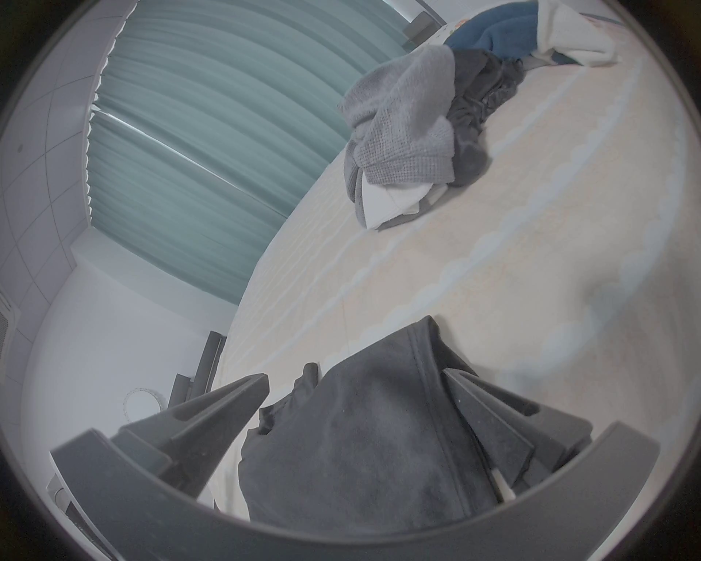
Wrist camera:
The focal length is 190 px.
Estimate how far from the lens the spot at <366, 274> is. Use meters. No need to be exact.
0.21 m

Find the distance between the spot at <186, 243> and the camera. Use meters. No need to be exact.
1.60 m

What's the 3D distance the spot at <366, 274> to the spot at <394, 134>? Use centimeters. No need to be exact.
14 cm

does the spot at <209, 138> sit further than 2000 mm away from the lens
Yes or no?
no

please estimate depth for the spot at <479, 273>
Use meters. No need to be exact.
0.11 m

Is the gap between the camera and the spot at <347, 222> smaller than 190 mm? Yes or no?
no

